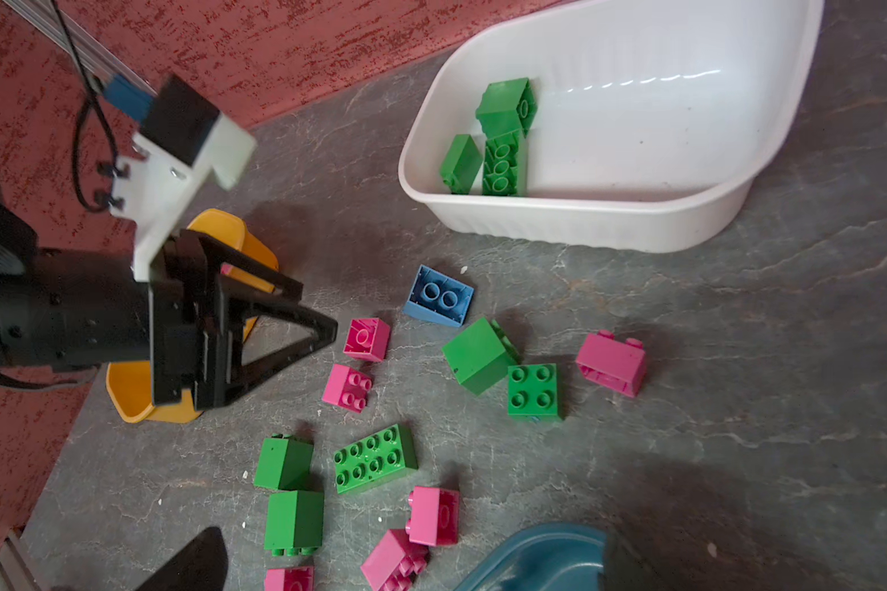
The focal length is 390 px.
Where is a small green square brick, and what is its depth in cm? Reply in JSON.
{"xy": [534, 381], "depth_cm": 24.8}
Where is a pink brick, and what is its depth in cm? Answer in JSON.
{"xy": [397, 559], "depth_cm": 24.3}
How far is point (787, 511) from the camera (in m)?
0.184
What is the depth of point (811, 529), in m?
0.178
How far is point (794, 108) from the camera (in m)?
0.183
